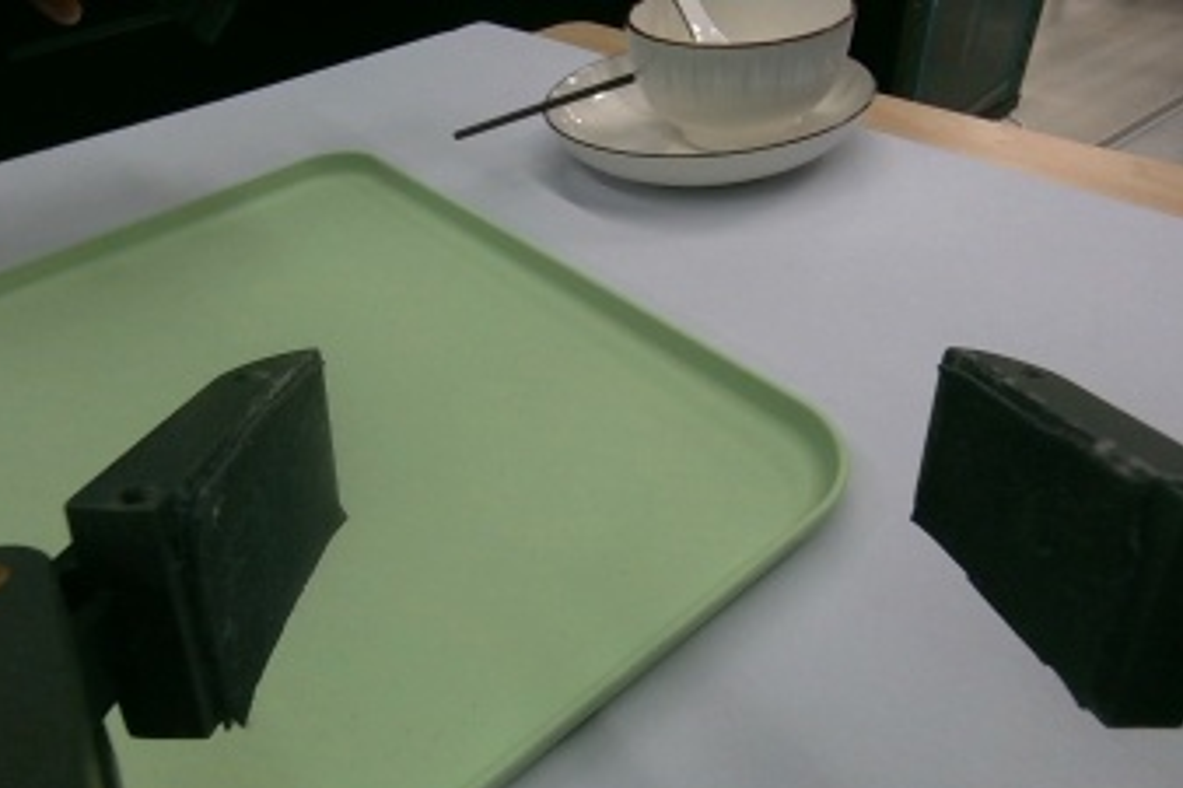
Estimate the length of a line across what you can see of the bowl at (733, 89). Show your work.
Real size ≈ 9.7 cm
Edges: (638, 75), (838, 75)
Size in the image = 838 − 638 = 200 px
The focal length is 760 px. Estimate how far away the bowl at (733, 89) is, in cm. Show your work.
Distance from the camera = focal length × real size / size in the image = 760 × 9.7 / 200 = 36.9 cm
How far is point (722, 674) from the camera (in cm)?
19.4
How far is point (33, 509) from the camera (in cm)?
26.3
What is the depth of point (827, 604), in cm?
20.6
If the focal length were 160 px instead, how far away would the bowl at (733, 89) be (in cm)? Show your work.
Distance from the camera = focal length × real size / size in the image = 160 × 9.7 / 200 = 7.8 cm
